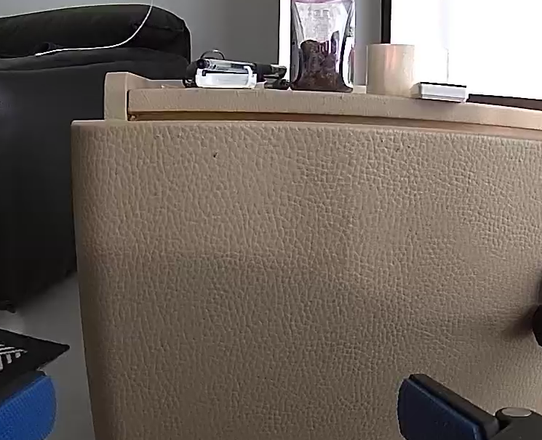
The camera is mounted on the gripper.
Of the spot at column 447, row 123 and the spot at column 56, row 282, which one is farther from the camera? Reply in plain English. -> the spot at column 56, row 282
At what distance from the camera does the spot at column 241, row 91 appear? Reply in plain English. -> The camera is 0.370 metres from the spot at column 241, row 91.
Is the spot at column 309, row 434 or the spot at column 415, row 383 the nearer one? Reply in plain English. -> Going with the spot at column 415, row 383.
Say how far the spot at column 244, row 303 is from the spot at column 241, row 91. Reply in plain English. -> ~0.218 metres
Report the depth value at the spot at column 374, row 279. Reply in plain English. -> Its depth is about 0.193 metres.
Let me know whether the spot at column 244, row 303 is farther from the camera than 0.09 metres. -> yes
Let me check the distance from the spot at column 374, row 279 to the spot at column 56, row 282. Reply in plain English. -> Approximately 1.014 metres.
